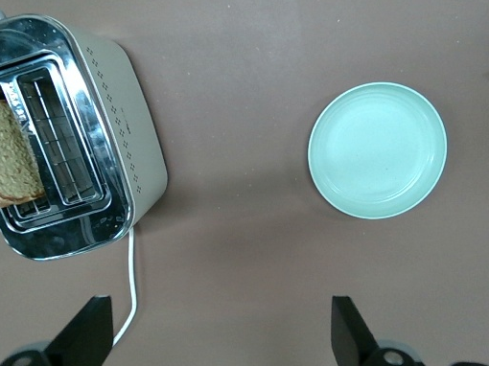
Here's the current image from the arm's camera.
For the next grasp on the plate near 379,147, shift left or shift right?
right
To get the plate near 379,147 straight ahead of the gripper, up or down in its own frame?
up
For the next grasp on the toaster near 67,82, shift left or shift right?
left
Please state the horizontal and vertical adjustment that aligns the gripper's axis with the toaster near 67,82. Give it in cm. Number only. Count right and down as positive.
[-17, -12]
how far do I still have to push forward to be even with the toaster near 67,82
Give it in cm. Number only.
21
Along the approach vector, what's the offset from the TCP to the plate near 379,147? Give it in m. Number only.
0.39
